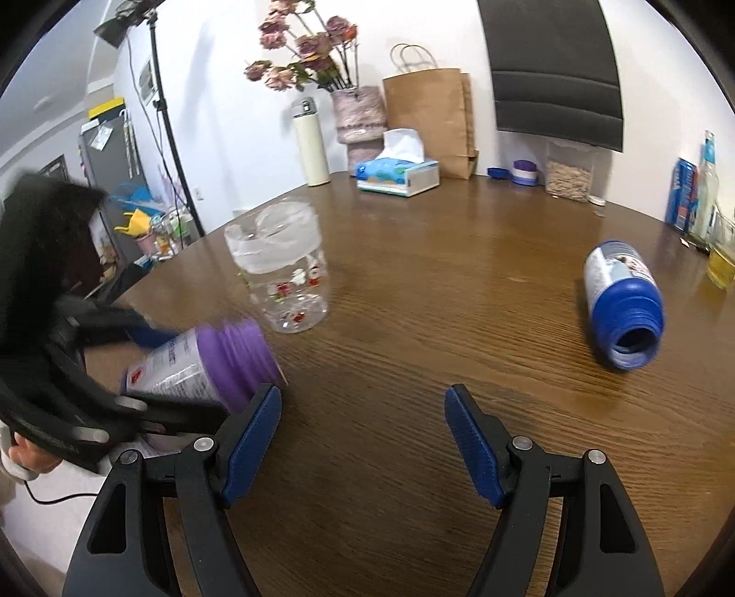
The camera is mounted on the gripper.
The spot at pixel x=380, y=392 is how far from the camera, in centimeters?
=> 16.9
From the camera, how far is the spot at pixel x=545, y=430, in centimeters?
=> 12.5
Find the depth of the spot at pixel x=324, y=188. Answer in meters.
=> 0.613
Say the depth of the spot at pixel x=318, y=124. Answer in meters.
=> 0.571
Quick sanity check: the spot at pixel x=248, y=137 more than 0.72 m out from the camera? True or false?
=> true
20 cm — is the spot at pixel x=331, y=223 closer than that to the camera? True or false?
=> false
